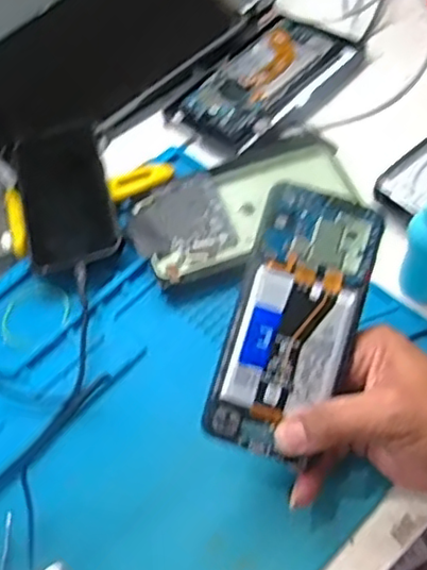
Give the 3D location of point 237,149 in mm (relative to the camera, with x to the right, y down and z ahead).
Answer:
(21, -120, 590)

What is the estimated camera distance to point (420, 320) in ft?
1.593

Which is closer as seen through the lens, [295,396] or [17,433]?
[295,396]

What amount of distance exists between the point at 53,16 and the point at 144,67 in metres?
0.103

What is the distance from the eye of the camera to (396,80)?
2.035 feet

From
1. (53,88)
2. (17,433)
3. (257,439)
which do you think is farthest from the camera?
(53,88)

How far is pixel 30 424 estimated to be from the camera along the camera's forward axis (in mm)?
464

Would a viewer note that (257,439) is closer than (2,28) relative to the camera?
Yes

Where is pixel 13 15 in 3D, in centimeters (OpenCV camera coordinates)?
(-22.3, -30.0, 73.0)

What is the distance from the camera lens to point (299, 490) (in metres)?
0.400

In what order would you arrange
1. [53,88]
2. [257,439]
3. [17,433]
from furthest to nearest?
[53,88] → [17,433] → [257,439]

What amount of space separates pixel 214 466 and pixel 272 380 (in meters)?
0.083

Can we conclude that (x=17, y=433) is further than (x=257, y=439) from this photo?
Yes

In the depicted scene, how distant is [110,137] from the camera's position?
24.88 inches

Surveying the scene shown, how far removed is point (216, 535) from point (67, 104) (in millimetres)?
454

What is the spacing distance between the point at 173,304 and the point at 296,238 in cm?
14.4

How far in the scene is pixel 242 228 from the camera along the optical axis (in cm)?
53.0

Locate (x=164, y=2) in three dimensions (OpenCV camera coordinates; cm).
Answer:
(-4.9, -28.1, 65.8)

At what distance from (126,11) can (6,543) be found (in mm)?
495

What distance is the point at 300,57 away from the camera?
2.075 feet

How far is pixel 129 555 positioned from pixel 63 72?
472mm

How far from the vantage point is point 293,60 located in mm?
631

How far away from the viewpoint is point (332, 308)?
0.406 metres
